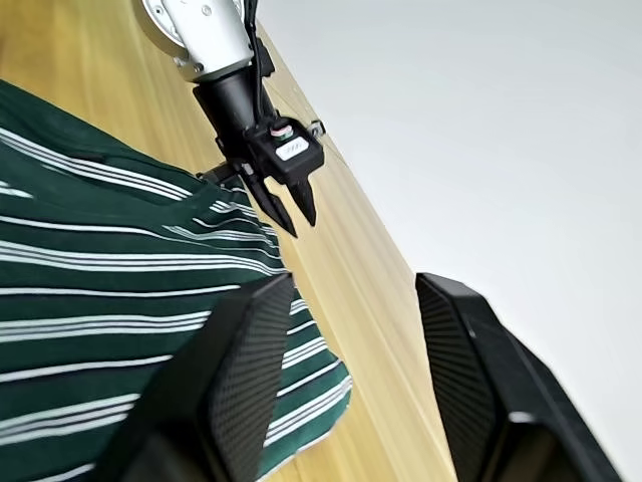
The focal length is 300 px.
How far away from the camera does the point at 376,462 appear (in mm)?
282

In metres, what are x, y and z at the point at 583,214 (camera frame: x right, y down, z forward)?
(0.482, -0.082, 0.566)

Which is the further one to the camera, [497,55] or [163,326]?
[497,55]

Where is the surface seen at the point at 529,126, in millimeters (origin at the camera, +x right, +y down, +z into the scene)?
(418, -271, 622)

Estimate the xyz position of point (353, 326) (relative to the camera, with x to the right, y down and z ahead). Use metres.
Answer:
(0.039, 0.090, 0.403)

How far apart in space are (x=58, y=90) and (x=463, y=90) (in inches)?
28.74

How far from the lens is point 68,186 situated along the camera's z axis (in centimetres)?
21.2

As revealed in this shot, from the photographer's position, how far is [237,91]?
0.246 m

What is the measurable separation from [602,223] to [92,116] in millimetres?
771

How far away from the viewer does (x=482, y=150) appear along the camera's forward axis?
26.01 inches

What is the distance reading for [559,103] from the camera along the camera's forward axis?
0.594 meters

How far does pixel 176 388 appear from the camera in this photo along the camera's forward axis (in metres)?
0.060

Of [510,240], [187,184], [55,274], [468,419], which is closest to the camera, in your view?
[468,419]

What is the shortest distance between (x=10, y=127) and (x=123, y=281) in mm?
130

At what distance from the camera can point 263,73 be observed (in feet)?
0.826

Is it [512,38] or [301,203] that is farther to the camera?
[512,38]

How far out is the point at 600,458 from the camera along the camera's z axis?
4.7cm

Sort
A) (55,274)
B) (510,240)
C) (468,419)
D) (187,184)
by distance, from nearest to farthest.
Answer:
(468,419) < (55,274) < (187,184) < (510,240)

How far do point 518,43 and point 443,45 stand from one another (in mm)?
157

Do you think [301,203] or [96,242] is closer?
[96,242]

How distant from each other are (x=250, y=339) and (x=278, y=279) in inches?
0.95

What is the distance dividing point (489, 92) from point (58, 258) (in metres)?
0.794

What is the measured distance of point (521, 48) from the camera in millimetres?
630
